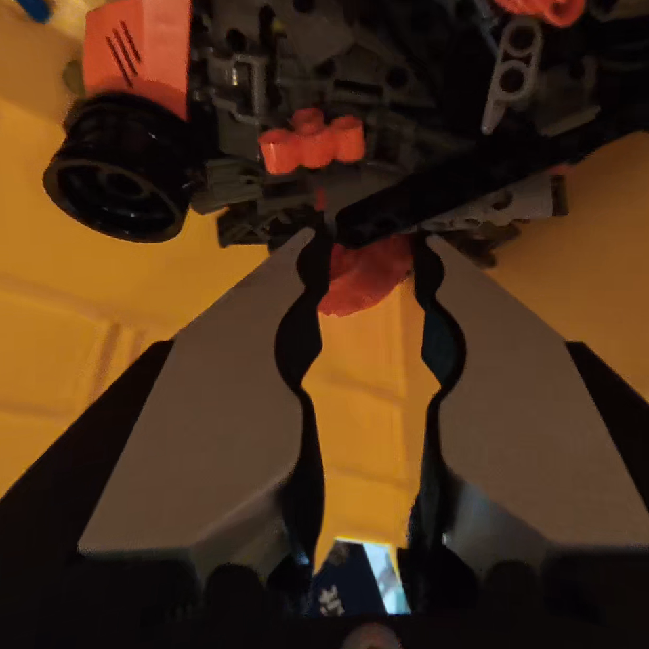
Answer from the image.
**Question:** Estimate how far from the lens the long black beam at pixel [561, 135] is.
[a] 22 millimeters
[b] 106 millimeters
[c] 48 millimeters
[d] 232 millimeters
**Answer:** b

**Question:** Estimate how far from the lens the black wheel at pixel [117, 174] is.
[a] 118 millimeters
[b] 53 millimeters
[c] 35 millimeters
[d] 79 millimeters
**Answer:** a

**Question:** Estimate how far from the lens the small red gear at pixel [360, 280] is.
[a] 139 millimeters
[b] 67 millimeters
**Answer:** a

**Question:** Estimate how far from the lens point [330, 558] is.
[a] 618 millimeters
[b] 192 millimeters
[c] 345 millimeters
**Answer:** c

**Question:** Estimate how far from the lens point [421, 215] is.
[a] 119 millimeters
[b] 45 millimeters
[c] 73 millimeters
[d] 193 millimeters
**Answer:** a

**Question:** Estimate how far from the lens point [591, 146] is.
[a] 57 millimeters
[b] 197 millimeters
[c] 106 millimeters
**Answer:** c

